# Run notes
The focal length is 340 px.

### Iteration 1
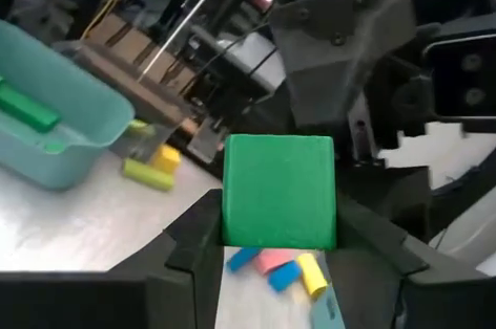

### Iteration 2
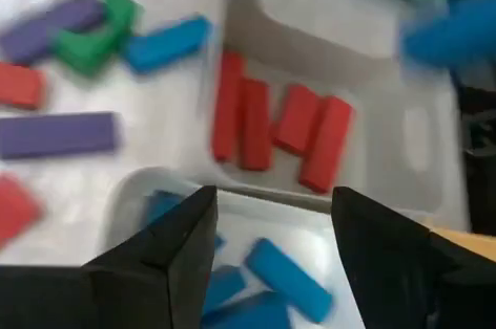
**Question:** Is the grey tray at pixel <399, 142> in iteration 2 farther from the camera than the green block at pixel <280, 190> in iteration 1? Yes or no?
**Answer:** yes

